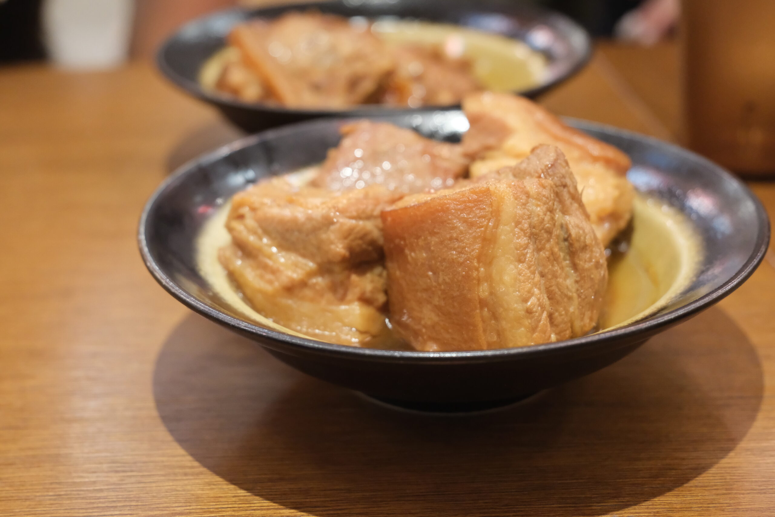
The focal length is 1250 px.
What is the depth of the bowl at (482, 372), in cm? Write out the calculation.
Edges: (138, 246), (767, 246)
Real span ≈ 19.2 cm
Apparent span = 767 - 138 = 629 px
Distance from the camera = focal length * real span / apparent span = 1250 * 19.2 / 629 = 38.2 cm
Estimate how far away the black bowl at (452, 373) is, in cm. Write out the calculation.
Edges: (141, 257), (764, 257)
Real span ≈ 19.0 cm
Apparent span = 764 - 141 = 623 px
Distance from the camera = focal length * real span / apparent span = 1250 * 19.0 / 623 = 38.1 cm
